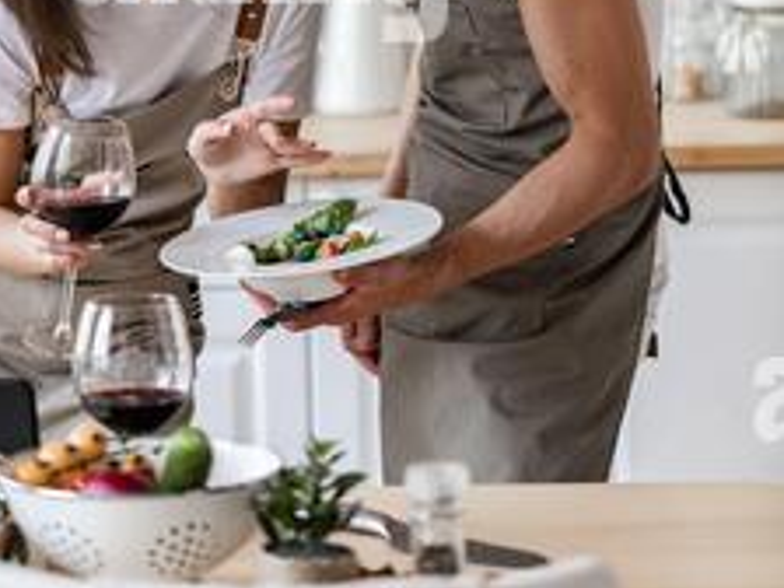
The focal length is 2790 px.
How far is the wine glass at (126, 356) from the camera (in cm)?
220.9
